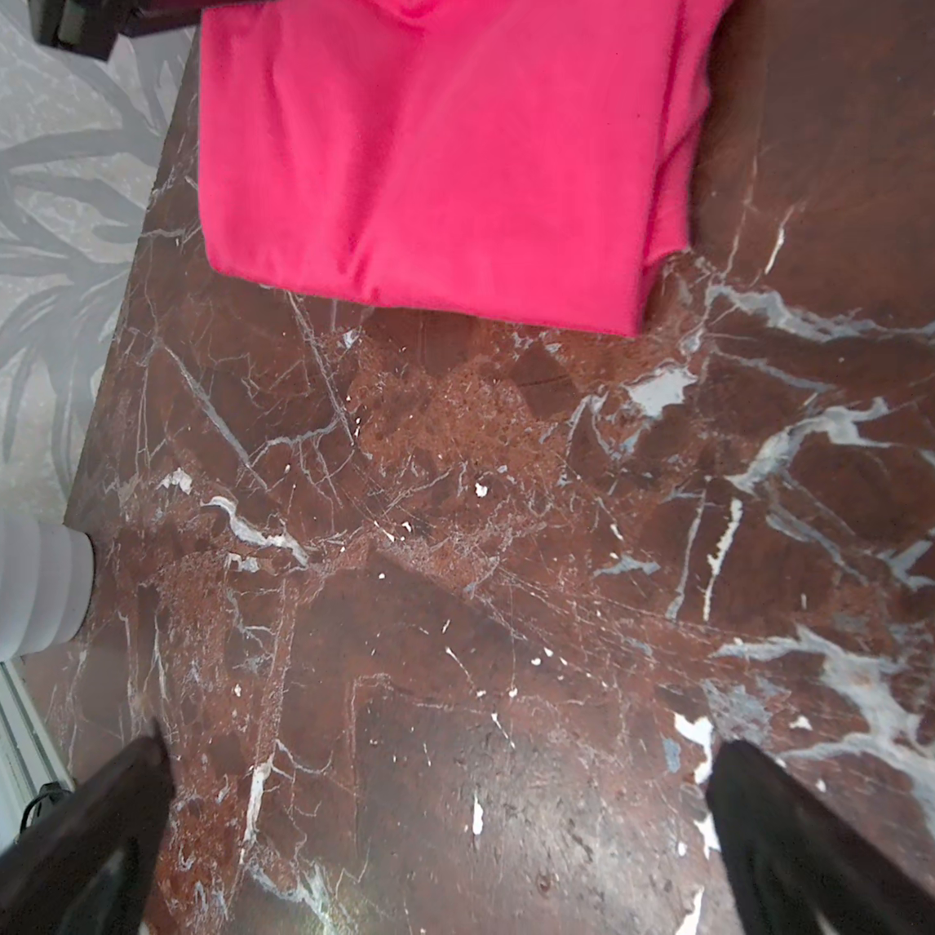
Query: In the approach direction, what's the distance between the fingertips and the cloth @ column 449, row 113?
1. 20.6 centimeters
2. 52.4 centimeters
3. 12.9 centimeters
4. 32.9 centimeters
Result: 1.
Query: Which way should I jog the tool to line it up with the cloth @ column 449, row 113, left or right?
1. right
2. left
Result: 1.
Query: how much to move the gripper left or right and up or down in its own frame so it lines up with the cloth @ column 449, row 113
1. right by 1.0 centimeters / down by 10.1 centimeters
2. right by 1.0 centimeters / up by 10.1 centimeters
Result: 2.
